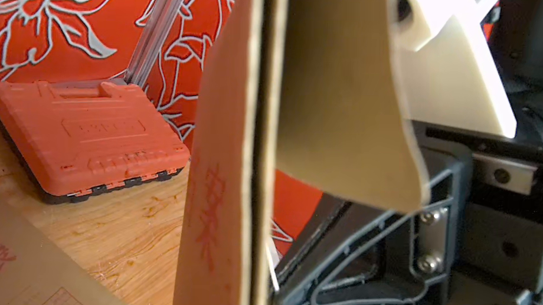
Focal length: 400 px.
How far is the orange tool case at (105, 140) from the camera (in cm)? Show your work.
Physical size: about 27.1 cm
Endpoints: (10, 142), (180, 139)
Size in the image = sqrt((180 - 10)^2 + (142 - 139)^2) = 170 px
Distance from the camera = focal length * physical size / size in the image = 400 * 27.1 / 170 = 63.8 cm
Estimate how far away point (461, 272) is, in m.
0.167
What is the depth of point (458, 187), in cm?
15.5
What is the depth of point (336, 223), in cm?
16.4
